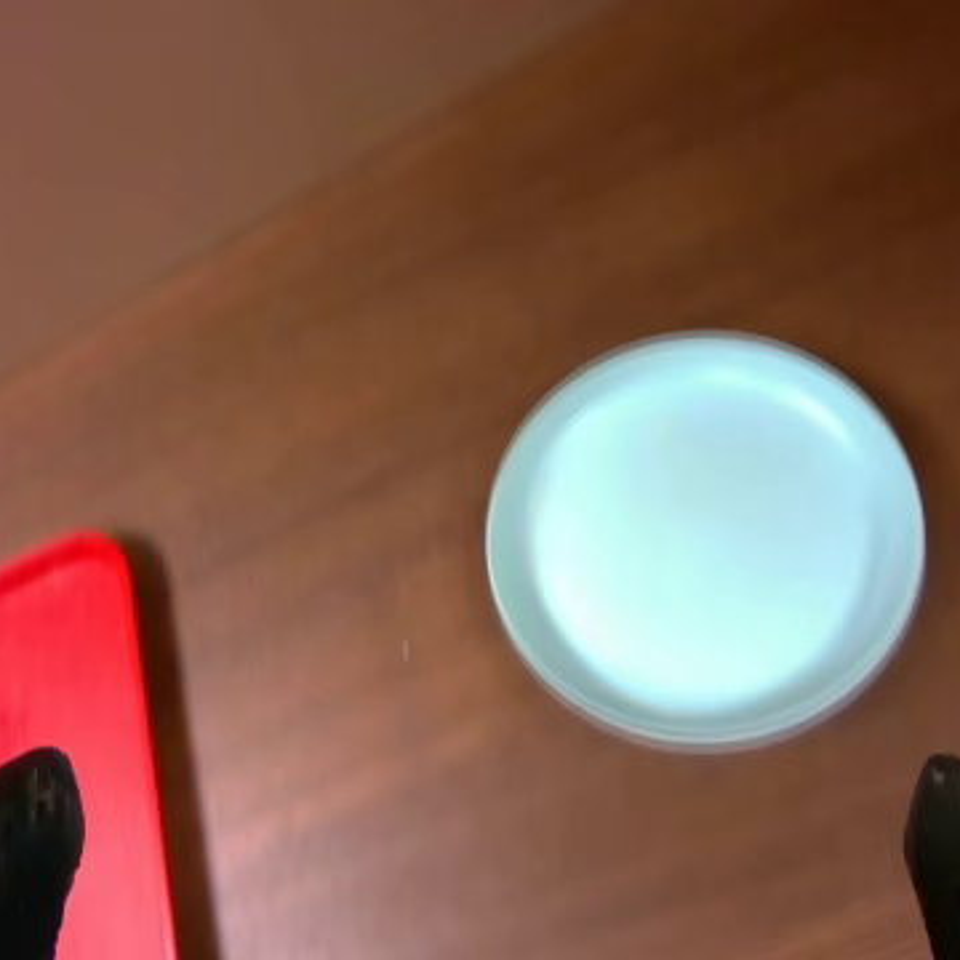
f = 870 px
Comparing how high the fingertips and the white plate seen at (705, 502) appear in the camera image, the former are lower.
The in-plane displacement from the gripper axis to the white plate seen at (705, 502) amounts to 9.5 cm right and 10.4 cm down.
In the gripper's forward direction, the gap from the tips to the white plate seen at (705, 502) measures 28.5 cm.
